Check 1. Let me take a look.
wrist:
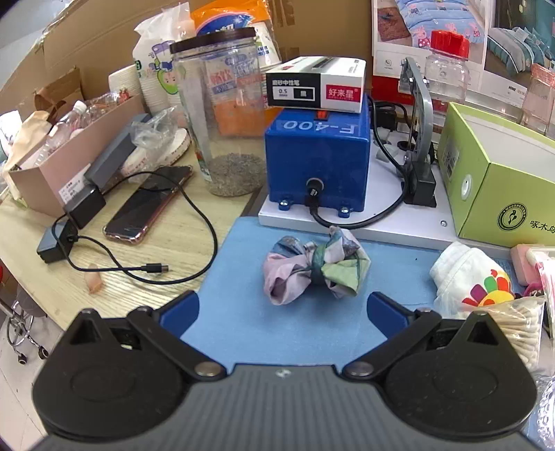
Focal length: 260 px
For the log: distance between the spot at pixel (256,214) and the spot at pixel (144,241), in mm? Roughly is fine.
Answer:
Approx. 139 mm.
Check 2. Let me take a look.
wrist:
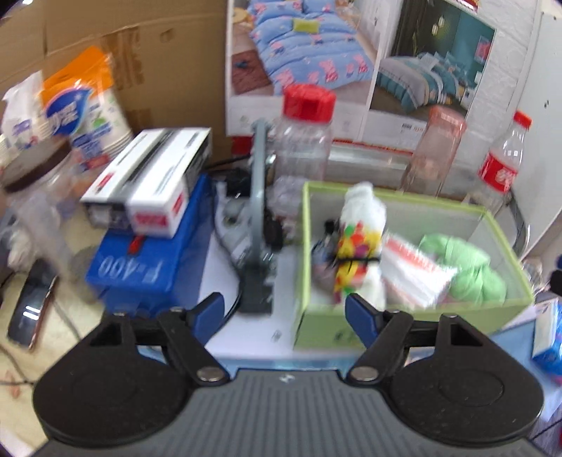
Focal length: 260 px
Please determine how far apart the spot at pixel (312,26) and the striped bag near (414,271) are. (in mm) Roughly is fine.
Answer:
Approx. 320 mm.
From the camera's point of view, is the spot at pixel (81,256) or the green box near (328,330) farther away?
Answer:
The spot at pixel (81,256).
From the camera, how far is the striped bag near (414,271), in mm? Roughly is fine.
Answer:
Approx. 265 mm.
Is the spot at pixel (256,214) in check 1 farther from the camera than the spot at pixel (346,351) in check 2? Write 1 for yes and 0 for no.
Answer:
1
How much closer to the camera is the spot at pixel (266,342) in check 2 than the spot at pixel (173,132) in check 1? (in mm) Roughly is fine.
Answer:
122 mm.
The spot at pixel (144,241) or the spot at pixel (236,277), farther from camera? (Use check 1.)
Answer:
The spot at pixel (144,241).
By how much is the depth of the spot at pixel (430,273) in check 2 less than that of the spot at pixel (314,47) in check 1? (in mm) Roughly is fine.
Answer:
99 mm.
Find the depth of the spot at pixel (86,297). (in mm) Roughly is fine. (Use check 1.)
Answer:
Approx. 222 mm.
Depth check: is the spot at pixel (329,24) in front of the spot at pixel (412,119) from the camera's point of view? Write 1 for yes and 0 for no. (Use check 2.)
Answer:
1
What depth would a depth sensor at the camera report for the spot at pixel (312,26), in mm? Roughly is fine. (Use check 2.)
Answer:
Approx. 251 mm.
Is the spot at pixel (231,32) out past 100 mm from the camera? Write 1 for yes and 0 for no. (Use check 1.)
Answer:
1
